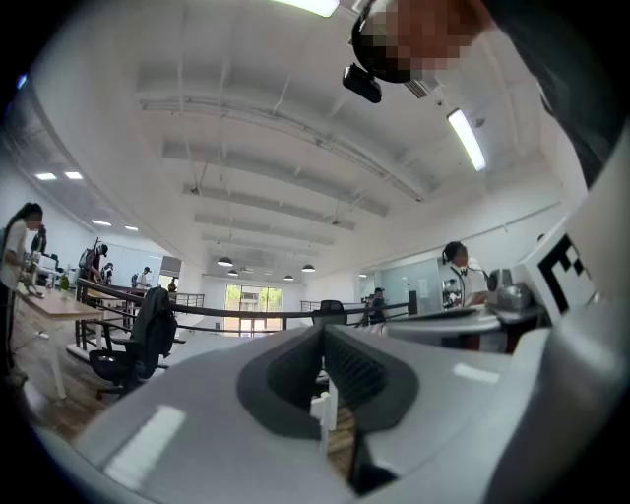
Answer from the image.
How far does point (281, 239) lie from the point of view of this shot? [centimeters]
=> 591.8 centimeters
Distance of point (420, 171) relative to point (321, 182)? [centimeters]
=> 215.3 centimeters
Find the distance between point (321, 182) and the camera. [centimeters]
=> 319.0 centimeters
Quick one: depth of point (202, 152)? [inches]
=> 81.3 inches
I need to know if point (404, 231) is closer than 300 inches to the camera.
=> yes
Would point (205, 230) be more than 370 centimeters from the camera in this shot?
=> yes
